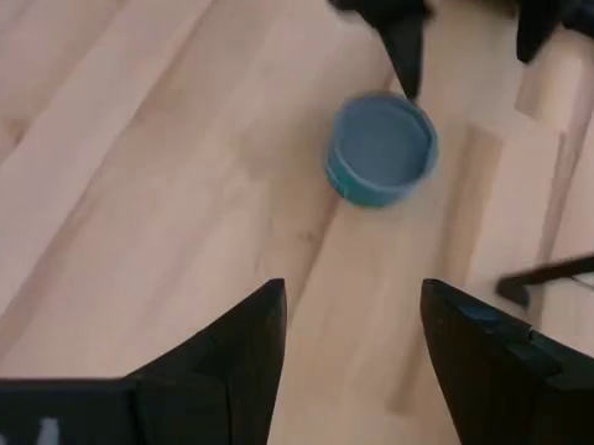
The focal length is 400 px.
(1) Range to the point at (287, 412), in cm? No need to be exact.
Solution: 22 centimeters
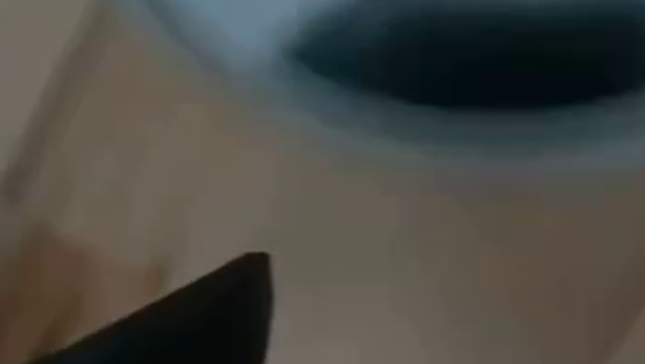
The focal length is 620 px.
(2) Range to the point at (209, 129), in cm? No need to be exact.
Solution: 14 centimeters
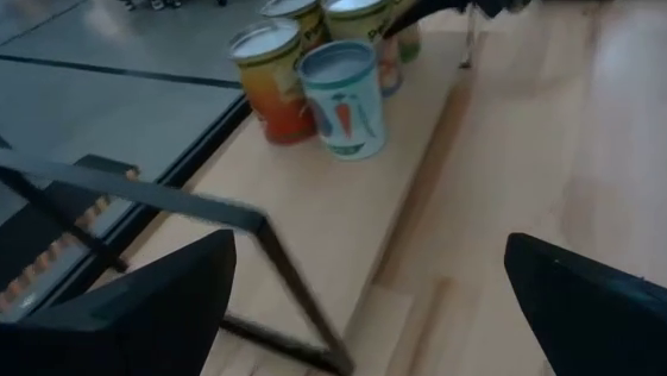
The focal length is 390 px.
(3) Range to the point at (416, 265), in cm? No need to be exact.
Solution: 31 centimeters
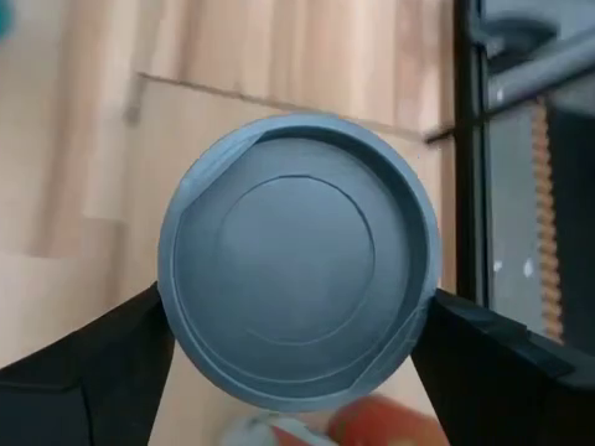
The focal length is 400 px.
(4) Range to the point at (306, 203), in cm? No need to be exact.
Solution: 10 centimeters
